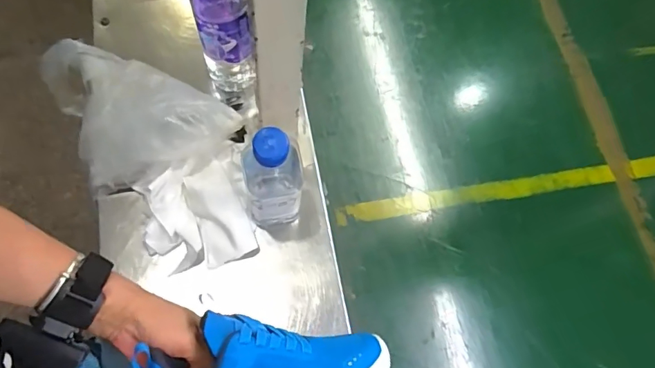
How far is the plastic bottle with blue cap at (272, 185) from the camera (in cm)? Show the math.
Edges: (266, 126), (281, 226)
Actual span: about 10.3 cm
Apparent span = sqrt((281 - 266)^2 + (226 - 126)^2) = 101 px
Focal length: about 470 px
Distance = focal length * actual span / apparent span = 470 * 10.3 / 101 = 47.9 cm
